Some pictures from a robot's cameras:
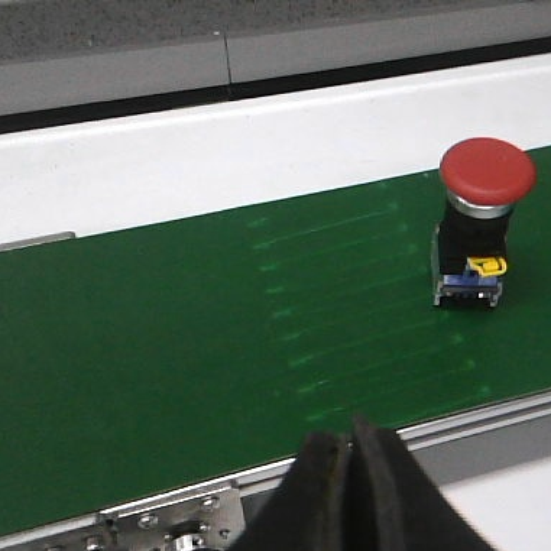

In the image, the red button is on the right.
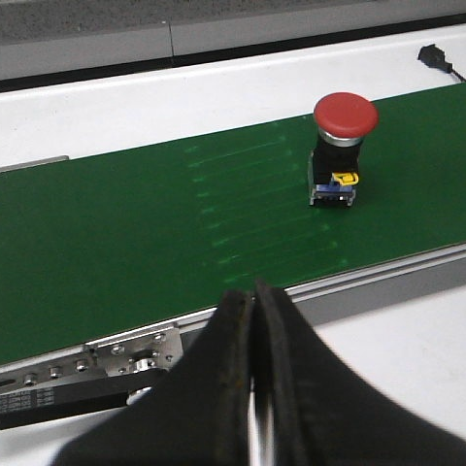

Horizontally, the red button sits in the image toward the right.
